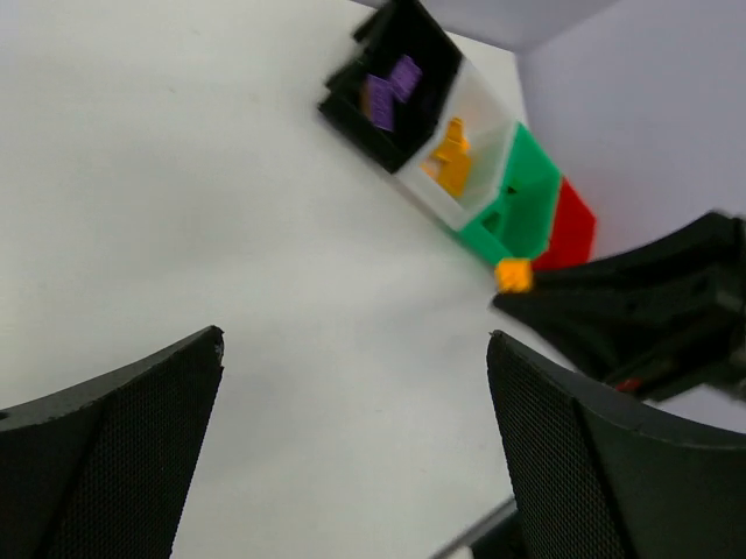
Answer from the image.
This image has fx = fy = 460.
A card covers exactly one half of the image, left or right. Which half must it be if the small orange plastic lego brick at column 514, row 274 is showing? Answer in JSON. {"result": "left"}
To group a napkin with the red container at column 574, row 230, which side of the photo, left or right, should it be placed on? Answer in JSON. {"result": "right"}
